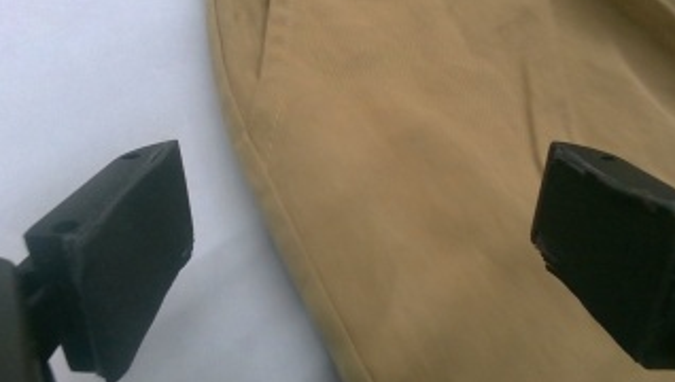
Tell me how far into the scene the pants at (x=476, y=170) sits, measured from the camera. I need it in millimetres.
146
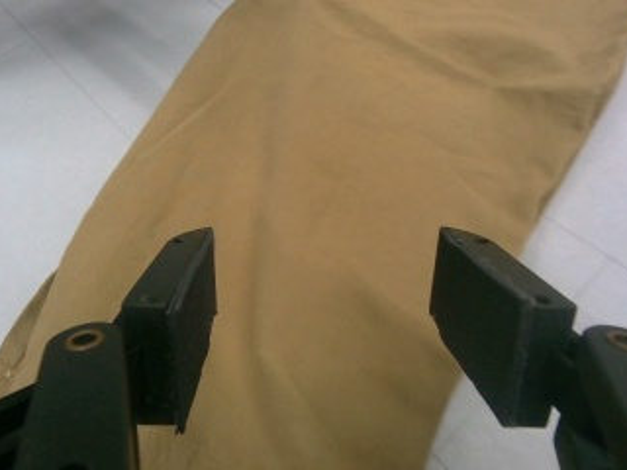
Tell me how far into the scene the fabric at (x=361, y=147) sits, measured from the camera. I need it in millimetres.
182
